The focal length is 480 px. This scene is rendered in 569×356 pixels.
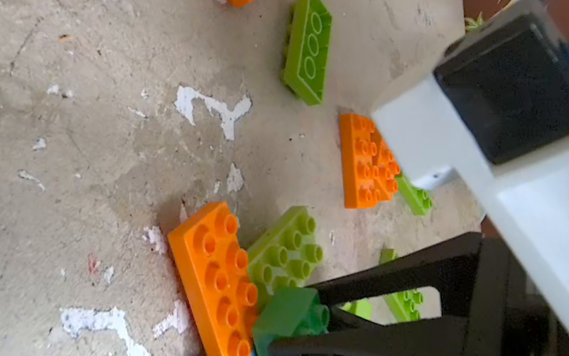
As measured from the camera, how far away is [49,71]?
6.21 inches

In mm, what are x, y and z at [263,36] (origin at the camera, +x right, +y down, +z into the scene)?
(-15, -78, 285)

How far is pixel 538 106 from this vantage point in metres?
0.135

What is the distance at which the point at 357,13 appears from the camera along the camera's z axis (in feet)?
1.351

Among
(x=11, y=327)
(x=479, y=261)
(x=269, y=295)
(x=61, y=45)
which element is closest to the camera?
(x=11, y=327)

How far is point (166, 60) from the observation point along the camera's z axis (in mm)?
212

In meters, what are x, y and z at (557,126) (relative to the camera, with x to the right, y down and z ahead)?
(0.064, -0.012, 0.136)

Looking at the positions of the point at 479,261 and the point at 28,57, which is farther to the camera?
the point at 479,261

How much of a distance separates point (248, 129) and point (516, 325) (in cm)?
14.9

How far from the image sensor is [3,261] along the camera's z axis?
0.452 feet

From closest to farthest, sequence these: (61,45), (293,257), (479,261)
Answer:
(61,45) → (479,261) → (293,257)

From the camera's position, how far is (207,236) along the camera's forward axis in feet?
0.628

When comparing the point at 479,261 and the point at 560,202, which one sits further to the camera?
the point at 479,261

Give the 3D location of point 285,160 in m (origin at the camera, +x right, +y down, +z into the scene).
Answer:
(-0.002, -0.010, 0.296)

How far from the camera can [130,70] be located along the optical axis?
192 mm

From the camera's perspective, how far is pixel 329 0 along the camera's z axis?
37.0 centimetres

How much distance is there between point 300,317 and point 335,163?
15.7cm

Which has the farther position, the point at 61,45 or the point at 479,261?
the point at 479,261

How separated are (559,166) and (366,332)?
0.079 metres

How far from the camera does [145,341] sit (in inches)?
7.42

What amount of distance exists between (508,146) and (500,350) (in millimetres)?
54

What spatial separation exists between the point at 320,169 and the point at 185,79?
13.5cm

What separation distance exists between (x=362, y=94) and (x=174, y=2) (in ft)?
0.716
